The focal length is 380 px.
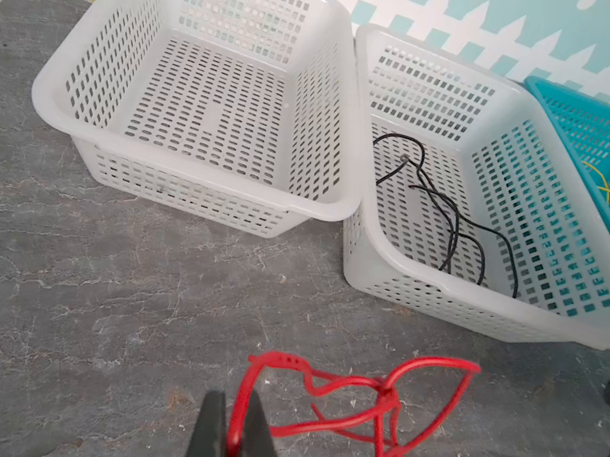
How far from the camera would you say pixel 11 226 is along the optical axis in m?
0.270

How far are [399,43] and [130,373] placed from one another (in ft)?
1.569

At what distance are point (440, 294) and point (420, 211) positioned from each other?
175 mm

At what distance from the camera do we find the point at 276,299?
13.96 inches

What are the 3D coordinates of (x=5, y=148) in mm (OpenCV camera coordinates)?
(-278, -69, 298)

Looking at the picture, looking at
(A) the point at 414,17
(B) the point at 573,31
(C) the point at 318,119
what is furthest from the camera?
(B) the point at 573,31

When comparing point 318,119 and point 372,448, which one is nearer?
point 372,448

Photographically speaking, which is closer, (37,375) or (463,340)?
(37,375)

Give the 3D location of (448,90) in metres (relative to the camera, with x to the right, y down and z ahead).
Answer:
(0.188, -0.179, 0.559)

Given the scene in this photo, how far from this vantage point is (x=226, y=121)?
438 millimetres

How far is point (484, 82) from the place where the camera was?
0.558 meters

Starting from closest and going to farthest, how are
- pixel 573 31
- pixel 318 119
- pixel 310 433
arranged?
pixel 310 433
pixel 318 119
pixel 573 31

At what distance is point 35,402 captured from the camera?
8.97 inches

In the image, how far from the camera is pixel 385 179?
1.672 feet

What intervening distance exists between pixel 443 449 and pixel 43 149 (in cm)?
43.4

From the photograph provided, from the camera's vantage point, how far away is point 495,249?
20.30 inches

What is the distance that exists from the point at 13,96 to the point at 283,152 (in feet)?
0.980

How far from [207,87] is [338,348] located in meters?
0.321

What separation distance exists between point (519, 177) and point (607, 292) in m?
0.165

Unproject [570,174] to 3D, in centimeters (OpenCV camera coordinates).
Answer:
(28.5, -5.9, 49.0)

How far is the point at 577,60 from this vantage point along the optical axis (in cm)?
65.3

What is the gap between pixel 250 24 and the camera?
493mm

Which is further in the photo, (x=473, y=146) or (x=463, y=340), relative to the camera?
(x=473, y=146)
